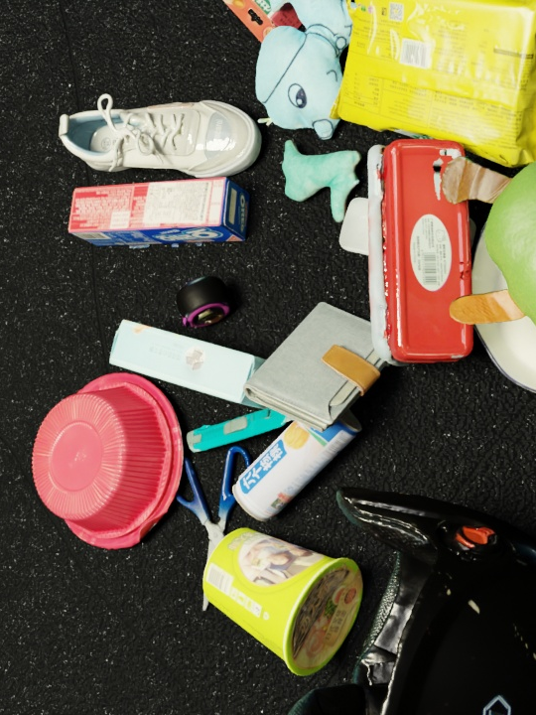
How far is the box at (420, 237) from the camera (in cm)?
84.1
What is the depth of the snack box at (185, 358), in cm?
94.5
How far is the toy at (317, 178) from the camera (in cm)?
94.4
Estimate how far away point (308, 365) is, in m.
0.851
